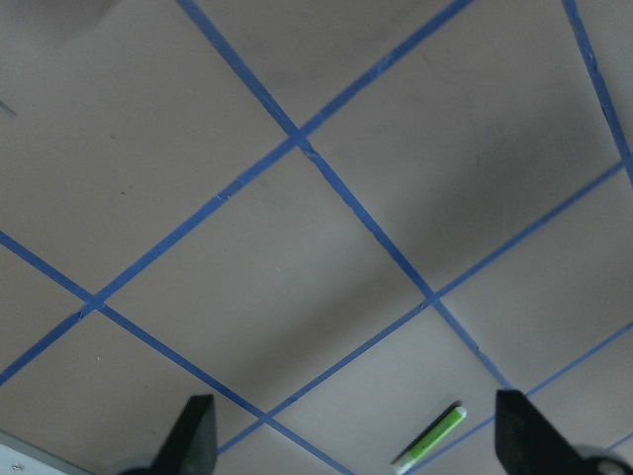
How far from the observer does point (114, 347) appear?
0.453 meters

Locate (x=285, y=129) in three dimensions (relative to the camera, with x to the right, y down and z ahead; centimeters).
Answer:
(-2.7, -8.9, 37.9)

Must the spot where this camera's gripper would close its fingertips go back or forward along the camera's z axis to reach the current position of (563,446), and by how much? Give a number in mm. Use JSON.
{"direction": "back", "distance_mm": 49}

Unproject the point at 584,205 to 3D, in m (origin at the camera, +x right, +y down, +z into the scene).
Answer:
(0.276, -0.034, 0.477)

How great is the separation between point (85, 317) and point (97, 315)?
0.011m

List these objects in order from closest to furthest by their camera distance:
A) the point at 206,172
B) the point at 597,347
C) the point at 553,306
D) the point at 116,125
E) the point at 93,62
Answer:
1. the point at 93,62
2. the point at 116,125
3. the point at 206,172
4. the point at 553,306
5. the point at 597,347

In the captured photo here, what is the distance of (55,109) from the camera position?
1.115 feet

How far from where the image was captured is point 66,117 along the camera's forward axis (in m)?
0.344

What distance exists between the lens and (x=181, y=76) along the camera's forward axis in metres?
0.345

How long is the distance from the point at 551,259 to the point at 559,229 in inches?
1.51

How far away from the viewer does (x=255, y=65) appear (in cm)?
35.1

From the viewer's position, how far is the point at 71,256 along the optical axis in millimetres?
398

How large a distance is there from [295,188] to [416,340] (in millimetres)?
241

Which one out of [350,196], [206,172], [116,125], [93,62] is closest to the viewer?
[93,62]

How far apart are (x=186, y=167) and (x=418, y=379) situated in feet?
1.220

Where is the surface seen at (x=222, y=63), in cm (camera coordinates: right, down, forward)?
(-7.3, -13.1, 34.6)

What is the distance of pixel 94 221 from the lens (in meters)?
0.387

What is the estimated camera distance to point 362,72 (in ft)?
1.211

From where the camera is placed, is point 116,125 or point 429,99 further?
point 429,99

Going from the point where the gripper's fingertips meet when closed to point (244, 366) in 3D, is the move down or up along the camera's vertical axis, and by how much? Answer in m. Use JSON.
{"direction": "down", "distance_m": 0.082}

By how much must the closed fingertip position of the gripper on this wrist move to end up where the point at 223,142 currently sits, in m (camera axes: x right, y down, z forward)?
(-0.090, -0.135, 0.215)

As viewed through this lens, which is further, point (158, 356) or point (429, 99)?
point (158, 356)

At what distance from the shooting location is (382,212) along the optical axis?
0.435 meters

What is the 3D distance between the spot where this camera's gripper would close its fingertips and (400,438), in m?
0.502

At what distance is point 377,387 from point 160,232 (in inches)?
12.44

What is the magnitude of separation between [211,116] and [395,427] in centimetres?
45.1
